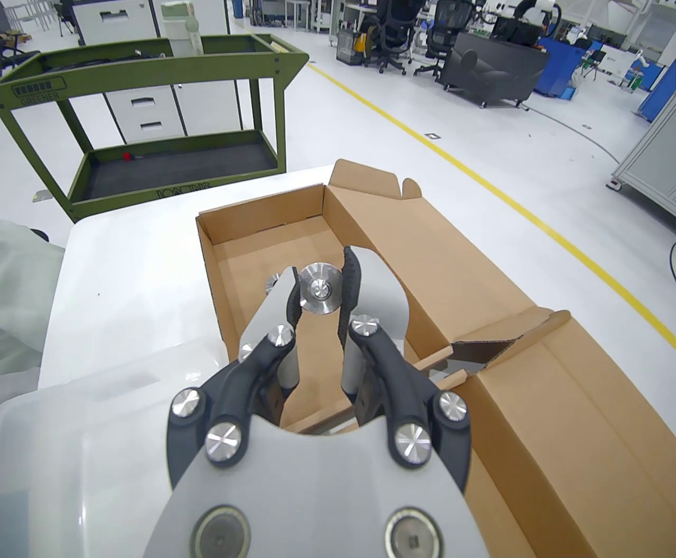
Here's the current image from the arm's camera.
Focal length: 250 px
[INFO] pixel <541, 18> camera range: 237.7 centimetres.
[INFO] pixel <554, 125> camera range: 287.2 centimetres.
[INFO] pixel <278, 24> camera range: 474.0 centimetres.
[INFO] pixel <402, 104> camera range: 269.7 centimetres.
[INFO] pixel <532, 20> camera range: 240.5 centimetres.
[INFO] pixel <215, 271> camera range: 35.2 centimetres.
